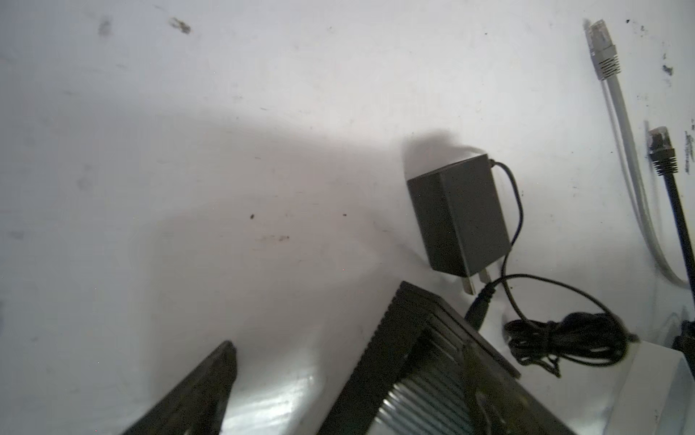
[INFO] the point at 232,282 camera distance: 3.9 inches.
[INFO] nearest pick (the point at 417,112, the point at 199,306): The point at 199,306.
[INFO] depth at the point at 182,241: 3.6 inches.
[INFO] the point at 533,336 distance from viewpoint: 5.5 inches.
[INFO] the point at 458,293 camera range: 5.6 inches.
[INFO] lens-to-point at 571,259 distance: 7.3 inches.
